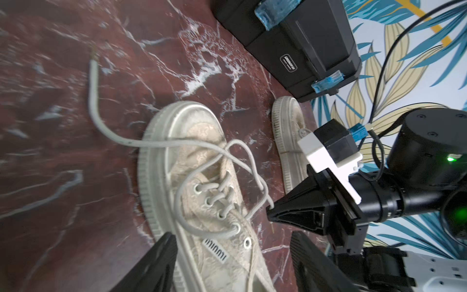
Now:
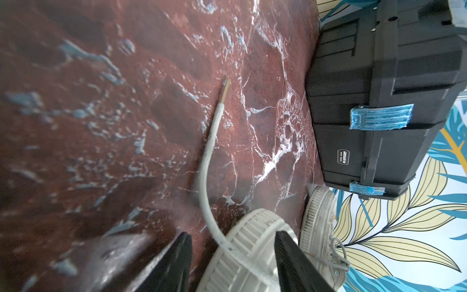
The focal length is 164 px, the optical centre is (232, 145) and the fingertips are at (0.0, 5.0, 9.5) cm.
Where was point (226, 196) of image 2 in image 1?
[145, 104]
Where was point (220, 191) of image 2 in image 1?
[136, 100]
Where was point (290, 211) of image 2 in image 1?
[247, 122]
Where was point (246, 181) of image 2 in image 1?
[166, 94]
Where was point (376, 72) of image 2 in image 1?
out of view
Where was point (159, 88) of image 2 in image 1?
[37, 34]
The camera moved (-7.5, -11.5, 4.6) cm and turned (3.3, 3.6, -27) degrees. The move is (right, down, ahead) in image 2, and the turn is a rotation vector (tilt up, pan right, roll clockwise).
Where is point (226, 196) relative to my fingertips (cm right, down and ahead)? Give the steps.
Same point in image 1: (145, 104)
Lens distortion: small
With the camera's turn undone = (145, 104) rotated by (-3.3, -3.6, 27) degrees = (160, 75)
Parallax in y = 75 - 196 = -121 px
Pixels from centre = 75 - 145 = -70 px
Depth = (focal length * move down - pixels from centre * move ahead) / parallax = (164 * (-11.5) - (-70) * 4.6) / (-121) = (-1886 - (-322)) / (-121) = -1564 / (-121) = 12.9 cm
Right of the camera ~ -0.5 cm
Down from the camera ~ 3.8 cm
From the fingertips = (right, down, depth) - fingertips = (-0.5, 3.8, 12.9) - (0.0, 5.0, 9.5) = (-0.5, -1.2, 3.4) cm
Is that point where the fingertips would close? no
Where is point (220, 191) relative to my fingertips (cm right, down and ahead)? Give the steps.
Same point in image 1: (136, 100)
Lens distortion: small
With the camera's turn undone = (136, 100) rotated by (-3.3, -3.6, 27) degrees = (154, 67)
Parallax in y = 67 - 191 = -124 px
Pixels from centre = 67 - 145 = -78 px
Depth = (focal length * move down - pixels from centre * move ahead) / parallax = (164 * (-11.5) - (-78) * 4.6) / (-124) = (-1886 - (-358.8)) / (-124) = -1527.2 / (-124) = 12.3 cm
Right of the camera ~ -1.0 cm
Down from the camera ~ 3.2 cm
From the fingertips = (right, down, depth) - fingertips = (-1.0, 3.2, 12.3) - (0.0, 5.0, 9.5) = (-1.0, -1.8, 2.8) cm
Is that point where the fingertips would close? no
